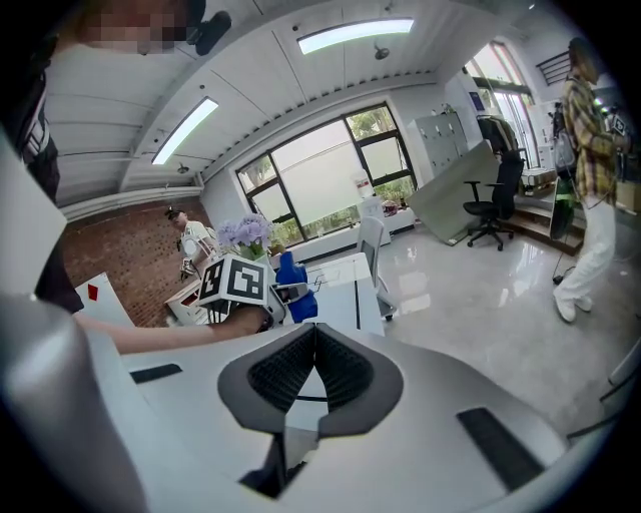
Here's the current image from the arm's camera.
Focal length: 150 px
Query: Determine whether the cloth at pixel <292, 271> or the spot at <334, 153> is closer to the camera. Tell me briefly.
Result: The cloth at pixel <292, 271>, I think.
Query: Estimate the distance from the camera to the spot at <442, 293>. A rough figure will do. Tell me briefly.
Result: About 1.2 m from the camera.
Query: Is the spot at <421, 155> more remote from the camera than the spot at <391, 154>?
Result: No
Query: What's the camera's distance to the spot at <290, 230>? A rough figure will do. Tell me briefly.
Result: Its depth is about 3.5 m.
Query: Which sits further from the lens, the spot at <190, 176> or the spot at <253, 123>? Tell me briefly.
Result: The spot at <190, 176>, by depth.
Query: How far does the cloth at pixel <292, 271> sit from the spot at <290, 230>? A rough figure will do. Tell me briefly.
Result: Approximately 3.2 m.
Query: Please compute the straight-line distance between the spot at <190, 176> and the spot at <253, 123>. A rough figure will do. Tell me briefly.
Result: I'd say 2.1 m.
